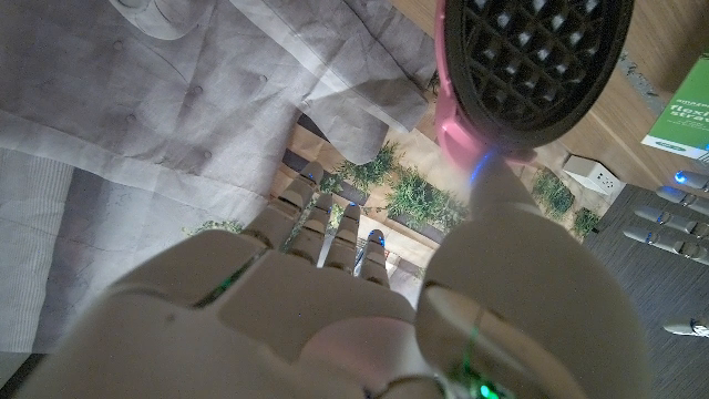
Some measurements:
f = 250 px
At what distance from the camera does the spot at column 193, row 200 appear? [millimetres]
Roughly 473 mm from the viewpoint.

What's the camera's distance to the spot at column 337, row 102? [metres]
Close to 0.490 m.

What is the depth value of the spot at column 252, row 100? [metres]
The spot at column 252, row 100 sits about 0.437 m away.

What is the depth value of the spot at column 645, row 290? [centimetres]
139.8 cm.

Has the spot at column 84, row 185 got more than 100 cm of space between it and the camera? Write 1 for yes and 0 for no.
0

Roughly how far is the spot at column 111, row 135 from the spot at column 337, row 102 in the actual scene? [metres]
About 0.371 m, straight-line.

